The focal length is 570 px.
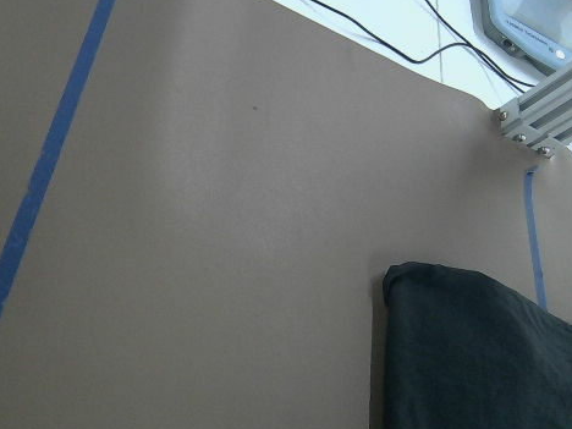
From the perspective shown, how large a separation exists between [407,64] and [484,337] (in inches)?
15.61

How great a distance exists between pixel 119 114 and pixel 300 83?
0.15 metres

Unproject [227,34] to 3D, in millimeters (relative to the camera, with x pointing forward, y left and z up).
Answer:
(426, 44, 135)

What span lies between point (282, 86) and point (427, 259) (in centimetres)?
17.1

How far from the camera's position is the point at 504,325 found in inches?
17.19

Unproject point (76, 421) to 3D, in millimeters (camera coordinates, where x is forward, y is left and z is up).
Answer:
(271, 102, -100)

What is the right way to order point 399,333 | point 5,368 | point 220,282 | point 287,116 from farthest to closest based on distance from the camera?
point 287,116
point 399,333
point 220,282
point 5,368

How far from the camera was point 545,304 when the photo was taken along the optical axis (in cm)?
48.7

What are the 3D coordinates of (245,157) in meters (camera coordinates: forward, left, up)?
(0.388, 0.028, 0.039)

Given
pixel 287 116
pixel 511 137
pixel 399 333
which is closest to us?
pixel 399 333

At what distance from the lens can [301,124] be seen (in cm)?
42.8

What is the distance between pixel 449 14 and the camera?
805 mm

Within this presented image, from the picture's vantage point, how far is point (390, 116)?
0.48 meters

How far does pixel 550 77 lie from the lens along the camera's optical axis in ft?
1.67

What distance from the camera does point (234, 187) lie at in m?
0.37

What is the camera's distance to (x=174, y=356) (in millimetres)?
308

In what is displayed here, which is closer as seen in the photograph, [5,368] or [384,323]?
[5,368]

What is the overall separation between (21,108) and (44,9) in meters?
0.08

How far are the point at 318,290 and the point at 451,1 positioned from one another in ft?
2.00

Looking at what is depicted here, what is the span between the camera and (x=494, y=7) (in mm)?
821

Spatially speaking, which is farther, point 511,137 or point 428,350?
point 511,137

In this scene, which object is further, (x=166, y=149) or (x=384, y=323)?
(x=384, y=323)

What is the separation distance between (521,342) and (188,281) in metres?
0.27
